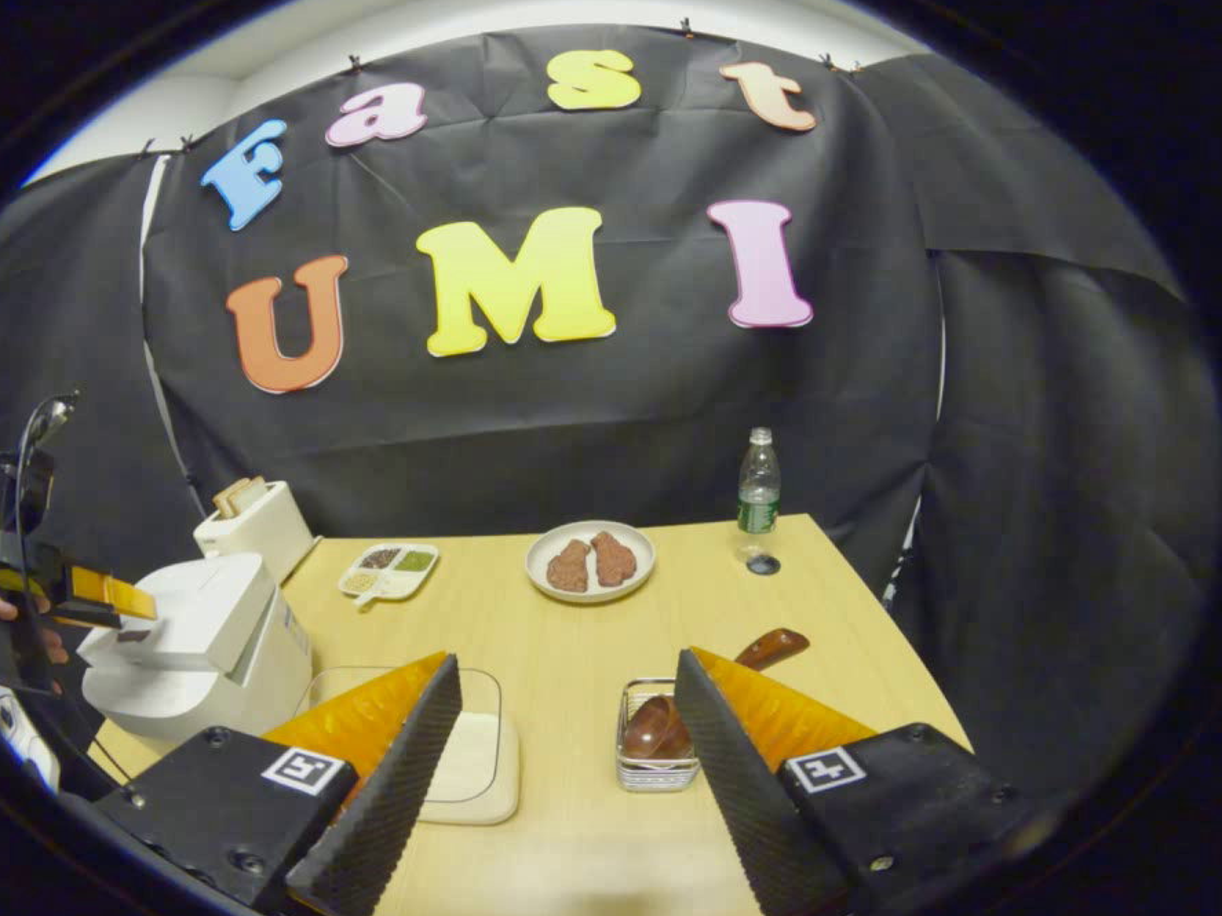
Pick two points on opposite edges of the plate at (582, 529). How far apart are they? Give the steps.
Physical size ≈ 20.3 cm
Opposite edges: (525, 561), (655, 561)
Apparent size = 655 - 525 = 130 px
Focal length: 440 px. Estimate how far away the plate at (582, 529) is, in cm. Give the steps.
Distance = focal length × physical size / apparent size = 440 × 20.3 / 130 = 68.7 cm
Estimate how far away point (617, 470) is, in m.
0.85
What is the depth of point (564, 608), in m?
0.59
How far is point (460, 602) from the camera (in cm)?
62.5
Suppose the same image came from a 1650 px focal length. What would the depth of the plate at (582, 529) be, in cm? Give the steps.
Distance = focal length × physical size / apparent size = 1650 × 20.3 / 130 = 257.7 cm
